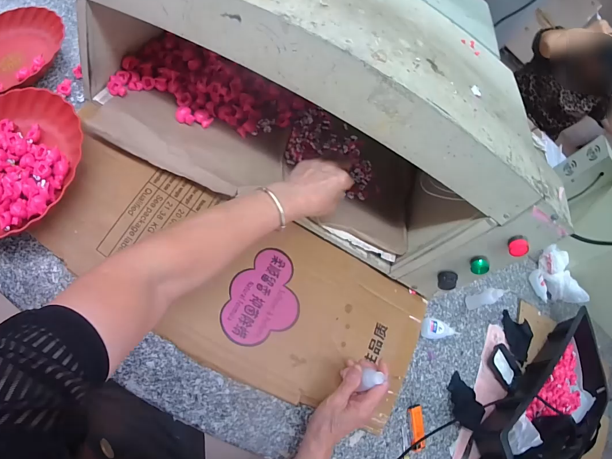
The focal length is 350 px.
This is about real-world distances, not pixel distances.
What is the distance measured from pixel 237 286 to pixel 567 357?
0.744 metres

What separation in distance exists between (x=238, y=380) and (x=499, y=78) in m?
0.547

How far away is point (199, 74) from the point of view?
52.3 cm

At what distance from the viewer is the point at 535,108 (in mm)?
1176

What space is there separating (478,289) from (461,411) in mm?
245

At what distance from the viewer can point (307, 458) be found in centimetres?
37.7

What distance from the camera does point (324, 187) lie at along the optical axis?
1.474ft

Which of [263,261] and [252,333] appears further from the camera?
[263,261]

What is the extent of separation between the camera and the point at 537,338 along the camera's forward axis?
659 millimetres

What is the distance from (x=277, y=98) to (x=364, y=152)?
182 millimetres

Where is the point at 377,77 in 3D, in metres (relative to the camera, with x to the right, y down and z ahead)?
(0.067, -0.134, 0.292)

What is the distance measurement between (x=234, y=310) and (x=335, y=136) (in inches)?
13.61

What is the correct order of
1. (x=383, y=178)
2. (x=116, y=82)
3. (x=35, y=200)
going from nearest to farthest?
(x=35, y=200)
(x=116, y=82)
(x=383, y=178)

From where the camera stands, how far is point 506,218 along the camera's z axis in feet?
1.202

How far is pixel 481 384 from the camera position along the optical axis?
564mm

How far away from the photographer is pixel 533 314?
2.228 ft

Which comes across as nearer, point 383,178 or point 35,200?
point 35,200

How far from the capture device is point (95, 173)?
17.11 inches

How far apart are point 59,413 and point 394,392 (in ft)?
1.551

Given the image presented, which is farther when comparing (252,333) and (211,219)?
(252,333)

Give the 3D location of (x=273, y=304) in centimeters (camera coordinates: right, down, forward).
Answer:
(-4.2, 10.2, 47.2)

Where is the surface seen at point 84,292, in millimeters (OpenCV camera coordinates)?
(-167, 51, 227)

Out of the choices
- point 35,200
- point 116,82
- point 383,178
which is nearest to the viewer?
point 35,200
